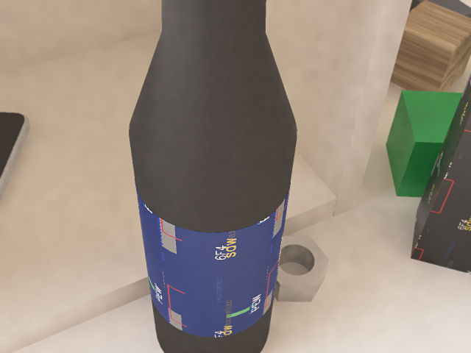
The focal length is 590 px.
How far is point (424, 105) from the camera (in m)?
0.365
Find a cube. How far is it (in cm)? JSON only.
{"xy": [432, 48], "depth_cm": 41.7}
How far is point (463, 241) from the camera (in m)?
0.320
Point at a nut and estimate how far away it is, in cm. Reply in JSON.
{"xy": [307, 259], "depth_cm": 33.0}
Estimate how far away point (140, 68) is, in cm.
43.4
